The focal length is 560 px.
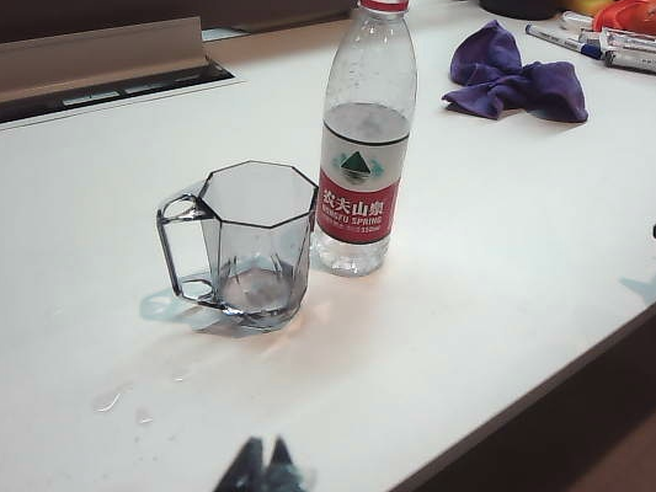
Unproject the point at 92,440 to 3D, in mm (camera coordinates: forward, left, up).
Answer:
(336, 141, -117)

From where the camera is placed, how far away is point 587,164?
0.641 meters

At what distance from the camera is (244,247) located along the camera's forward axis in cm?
35.5

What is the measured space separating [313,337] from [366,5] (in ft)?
0.755

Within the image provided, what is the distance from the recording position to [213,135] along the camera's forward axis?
0.633 metres

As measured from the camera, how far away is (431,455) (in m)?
0.346

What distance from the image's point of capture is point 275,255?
363 millimetres

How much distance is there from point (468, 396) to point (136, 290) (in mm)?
259

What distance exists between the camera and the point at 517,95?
73.3 centimetres

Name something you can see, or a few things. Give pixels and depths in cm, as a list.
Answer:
- mug [243,245]: 35.3 cm
- purple cloth [510,75]: 76.8 cm
- bottle [362,139]: 38.4 cm

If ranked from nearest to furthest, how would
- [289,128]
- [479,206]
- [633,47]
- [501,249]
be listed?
1. [501,249]
2. [479,206]
3. [289,128]
4. [633,47]

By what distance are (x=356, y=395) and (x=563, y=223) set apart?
0.979 feet

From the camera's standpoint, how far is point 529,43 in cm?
95.7

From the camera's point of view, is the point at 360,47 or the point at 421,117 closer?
the point at 360,47

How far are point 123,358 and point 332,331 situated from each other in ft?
0.487

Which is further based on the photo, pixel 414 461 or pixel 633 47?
pixel 633 47

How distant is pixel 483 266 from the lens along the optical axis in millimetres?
489

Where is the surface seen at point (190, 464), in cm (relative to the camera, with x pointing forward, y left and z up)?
(32.9, 8.1, -12.8)
